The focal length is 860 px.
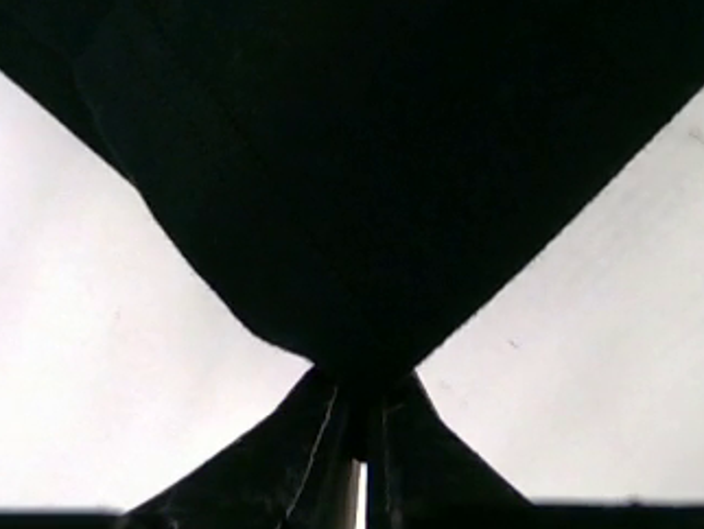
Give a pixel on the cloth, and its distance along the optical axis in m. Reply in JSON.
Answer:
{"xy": [364, 60], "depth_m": 0.177}

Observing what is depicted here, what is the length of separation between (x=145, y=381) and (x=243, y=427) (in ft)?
0.108

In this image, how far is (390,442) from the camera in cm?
9.9

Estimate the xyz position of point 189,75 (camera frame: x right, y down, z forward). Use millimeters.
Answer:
(-37, -43, 195)

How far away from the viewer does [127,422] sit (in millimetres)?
274

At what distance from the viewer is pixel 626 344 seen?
0.230m

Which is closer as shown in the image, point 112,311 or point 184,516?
point 184,516

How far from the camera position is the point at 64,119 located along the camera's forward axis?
0.218 m

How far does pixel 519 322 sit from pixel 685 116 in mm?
70

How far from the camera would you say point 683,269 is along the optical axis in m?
0.216

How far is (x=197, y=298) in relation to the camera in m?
0.245

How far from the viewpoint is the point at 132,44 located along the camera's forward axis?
200 millimetres

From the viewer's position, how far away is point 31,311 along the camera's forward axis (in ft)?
0.844

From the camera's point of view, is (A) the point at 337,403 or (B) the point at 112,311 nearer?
(A) the point at 337,403

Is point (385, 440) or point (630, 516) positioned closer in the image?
point (630, 516)

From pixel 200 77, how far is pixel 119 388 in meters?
0.114

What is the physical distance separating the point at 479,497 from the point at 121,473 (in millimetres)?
227

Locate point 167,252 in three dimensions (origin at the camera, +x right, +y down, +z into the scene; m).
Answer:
(-0.050, -0.003, 0.238)
